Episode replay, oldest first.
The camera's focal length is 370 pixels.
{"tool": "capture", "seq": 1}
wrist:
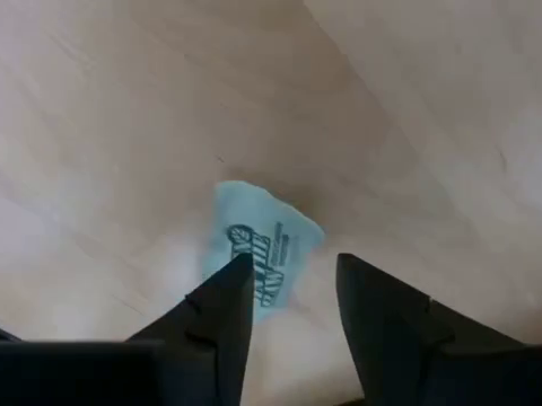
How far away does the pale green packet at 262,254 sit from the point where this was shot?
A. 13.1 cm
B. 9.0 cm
A
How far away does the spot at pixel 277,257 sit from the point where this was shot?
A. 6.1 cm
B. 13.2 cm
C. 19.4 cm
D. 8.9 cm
B
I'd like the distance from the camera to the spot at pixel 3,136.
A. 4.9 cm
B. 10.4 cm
B
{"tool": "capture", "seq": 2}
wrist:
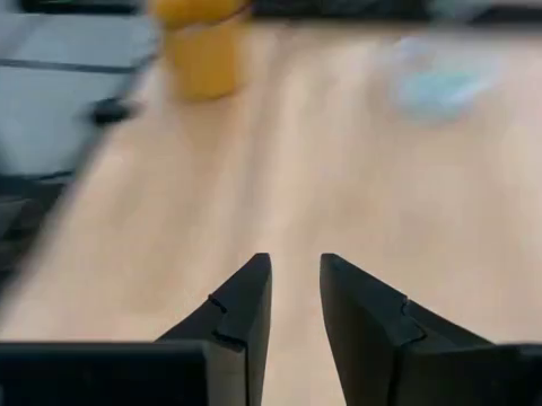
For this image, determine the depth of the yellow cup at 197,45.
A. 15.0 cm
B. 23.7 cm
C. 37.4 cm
C
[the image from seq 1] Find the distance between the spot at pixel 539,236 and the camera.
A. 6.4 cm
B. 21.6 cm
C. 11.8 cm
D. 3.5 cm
C
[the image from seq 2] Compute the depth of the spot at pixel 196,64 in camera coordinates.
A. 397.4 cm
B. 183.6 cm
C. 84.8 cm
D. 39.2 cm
D
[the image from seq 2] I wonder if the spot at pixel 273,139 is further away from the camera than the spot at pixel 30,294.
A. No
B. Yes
B
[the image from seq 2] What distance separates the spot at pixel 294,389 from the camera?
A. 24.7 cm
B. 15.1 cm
A
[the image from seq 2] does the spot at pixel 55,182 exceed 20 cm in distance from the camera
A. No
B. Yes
B
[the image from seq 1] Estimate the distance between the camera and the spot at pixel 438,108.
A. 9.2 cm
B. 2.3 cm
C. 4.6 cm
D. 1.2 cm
A
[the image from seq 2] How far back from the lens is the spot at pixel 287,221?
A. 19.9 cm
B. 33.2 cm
B
